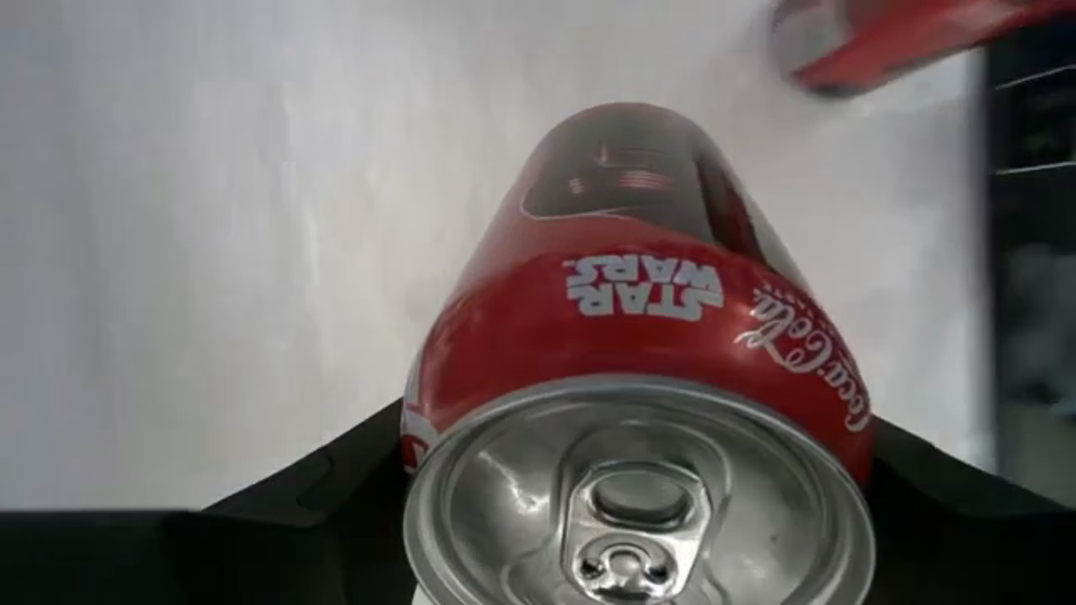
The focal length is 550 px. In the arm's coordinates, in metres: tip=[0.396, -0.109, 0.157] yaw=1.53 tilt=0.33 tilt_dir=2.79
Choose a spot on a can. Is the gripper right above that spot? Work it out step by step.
Can: pixel (648, 370)
Where the gripper would land: (592, 402)
Offset right in the image: about -0.004 m
Offset up in the image: about 0.014 m
Image right, in the arm's axes = (cos(yaw), sin(yaw)) = (cos(1.53), sin(1.53)) = (0.041, 0.999)
Image up, in the arm's axes = (-sin(yaw), cos(yaw)) = (-0.999, 0.041)
Move = offset right * image right + offset up * image up = -0.004 * (0.041, 0.999) + 0.014 * (-0.999, 0.041) = (-0.014, -0.003) m
New position = tip + move = (0.396, -0.109) + (-0.014, -0.003) = (0.382, -0.112) m
Distance to move = sqrt((-0.014)^2 + (-0.003)^2) = 0.014 m
Lined up (within 0.02 m)? 0.014 < 0.02, so yes
